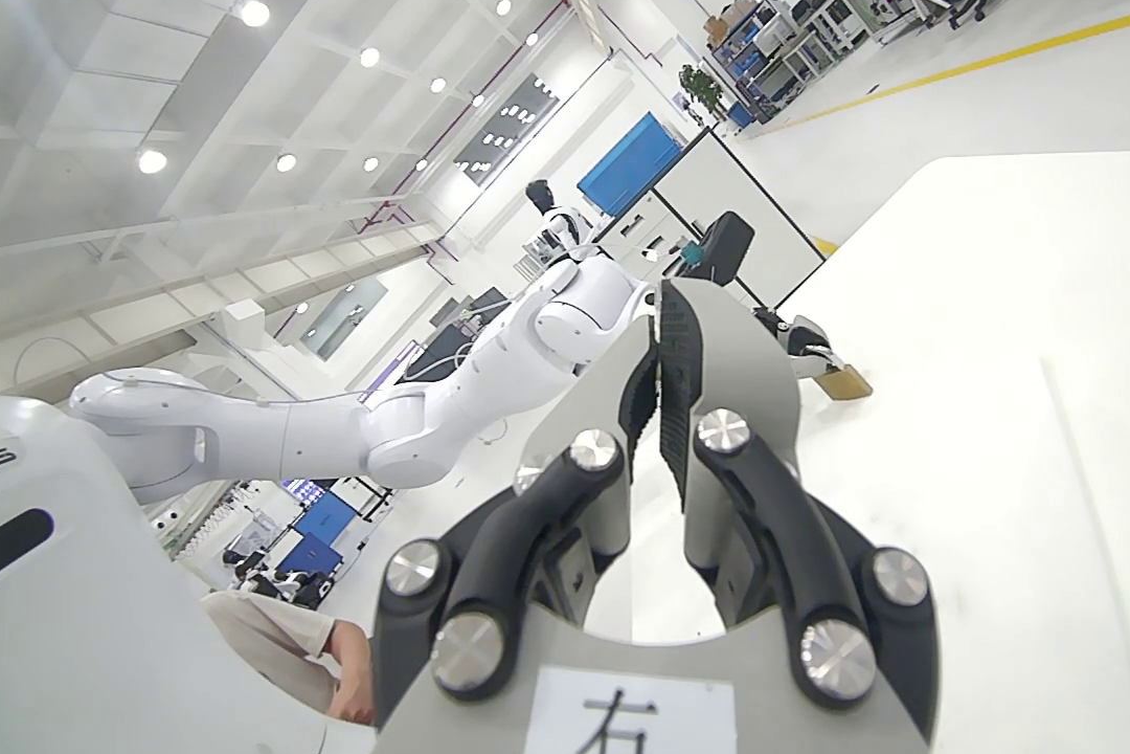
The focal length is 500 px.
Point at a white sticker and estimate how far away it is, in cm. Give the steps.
Location: (603, 735)
Edge pixels: (529, 728), (735, 748)
Size in the image = sqrt((735 - 529)^2 + (748 - 728)^2) = 207 px
Real size: about 2.2 cm
Depth = focal length * real size / size in the image = 500 * 2.2 / 207 = 5.3 cm
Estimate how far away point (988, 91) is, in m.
2.387
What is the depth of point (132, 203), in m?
3.313
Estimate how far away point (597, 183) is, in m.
2.297
